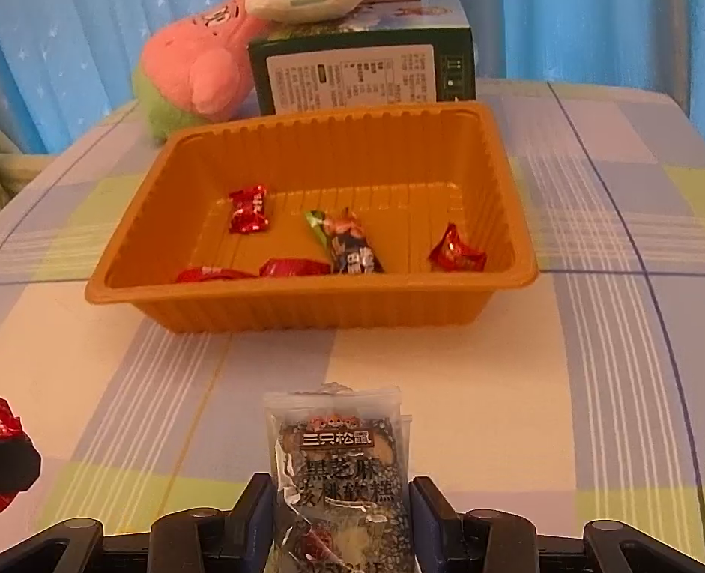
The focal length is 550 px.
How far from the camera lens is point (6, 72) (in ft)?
3.807

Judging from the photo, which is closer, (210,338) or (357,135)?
(210,338)

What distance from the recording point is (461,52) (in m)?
0.459

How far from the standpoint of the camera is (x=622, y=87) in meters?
0.648

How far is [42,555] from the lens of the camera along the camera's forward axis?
7.2 cm

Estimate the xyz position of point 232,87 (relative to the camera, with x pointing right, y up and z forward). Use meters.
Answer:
(-0.121, 0.207, 0.543)

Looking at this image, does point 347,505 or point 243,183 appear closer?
point 347,505

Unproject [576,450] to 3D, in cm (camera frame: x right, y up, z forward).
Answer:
(11.9, -8.4, 27.1)

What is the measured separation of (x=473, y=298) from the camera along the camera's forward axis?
321mm

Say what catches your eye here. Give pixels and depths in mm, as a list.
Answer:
- red candy (0, 424): 169 mm
- tray (312, 304): 330 mm

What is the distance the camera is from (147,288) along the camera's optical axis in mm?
316

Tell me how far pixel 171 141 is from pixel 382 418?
0.385 metres

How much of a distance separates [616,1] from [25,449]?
2.663 ft

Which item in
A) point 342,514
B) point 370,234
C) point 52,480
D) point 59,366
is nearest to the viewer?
point 342,514

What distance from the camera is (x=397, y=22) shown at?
1.549 ft

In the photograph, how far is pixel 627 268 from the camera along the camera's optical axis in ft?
1.224

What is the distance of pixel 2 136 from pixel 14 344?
116.8 cm

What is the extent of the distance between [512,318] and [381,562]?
0.255 metres
